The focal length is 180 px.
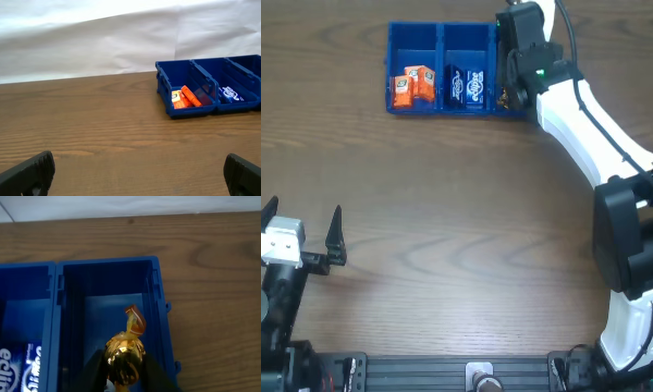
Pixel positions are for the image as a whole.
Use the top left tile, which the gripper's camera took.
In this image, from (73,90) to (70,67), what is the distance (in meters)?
0.102

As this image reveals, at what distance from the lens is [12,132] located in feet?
1.271

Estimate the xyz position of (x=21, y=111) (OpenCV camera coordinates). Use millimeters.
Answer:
(-277, 35, 452)

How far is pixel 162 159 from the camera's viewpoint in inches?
11.83

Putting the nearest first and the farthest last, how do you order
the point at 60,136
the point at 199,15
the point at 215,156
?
the point at 215,156
the point at 60,136
the point at 199,15

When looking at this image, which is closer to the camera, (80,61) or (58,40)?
(58,40)

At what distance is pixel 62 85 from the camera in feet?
1.864

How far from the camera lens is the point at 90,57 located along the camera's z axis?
0.586 m

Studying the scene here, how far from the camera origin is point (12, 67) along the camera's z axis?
58.3 cm

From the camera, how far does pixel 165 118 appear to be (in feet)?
1.300

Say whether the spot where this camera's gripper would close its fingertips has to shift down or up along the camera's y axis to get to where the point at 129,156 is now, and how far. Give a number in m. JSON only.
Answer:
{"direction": "down", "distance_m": 0.067}

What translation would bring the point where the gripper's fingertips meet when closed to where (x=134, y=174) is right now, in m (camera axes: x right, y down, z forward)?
(0.003, 0.086, 0.183)

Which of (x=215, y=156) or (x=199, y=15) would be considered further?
(x=199, y=15)

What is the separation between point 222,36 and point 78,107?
0.515 m

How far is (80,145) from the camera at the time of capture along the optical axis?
0.341 meters

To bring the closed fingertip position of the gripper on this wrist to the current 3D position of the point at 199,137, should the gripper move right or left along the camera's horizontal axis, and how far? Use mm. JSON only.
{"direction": "right", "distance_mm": 131}

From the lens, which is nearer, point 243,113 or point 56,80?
point 243,113

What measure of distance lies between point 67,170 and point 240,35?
0.656 m

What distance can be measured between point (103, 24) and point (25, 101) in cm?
31.5

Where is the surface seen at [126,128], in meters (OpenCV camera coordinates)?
(-0.008, 0.065, 0.375)

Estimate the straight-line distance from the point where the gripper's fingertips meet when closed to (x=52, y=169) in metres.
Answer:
0.048

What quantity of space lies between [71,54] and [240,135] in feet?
1.708

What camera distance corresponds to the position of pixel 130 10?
520mm

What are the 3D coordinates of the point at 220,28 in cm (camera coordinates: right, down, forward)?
(29.6, -22.8, 56.8)

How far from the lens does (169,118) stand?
396 millimetres

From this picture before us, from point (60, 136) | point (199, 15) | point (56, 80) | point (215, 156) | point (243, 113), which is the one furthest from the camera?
point (56, 80)

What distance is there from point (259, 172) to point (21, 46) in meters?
0.649
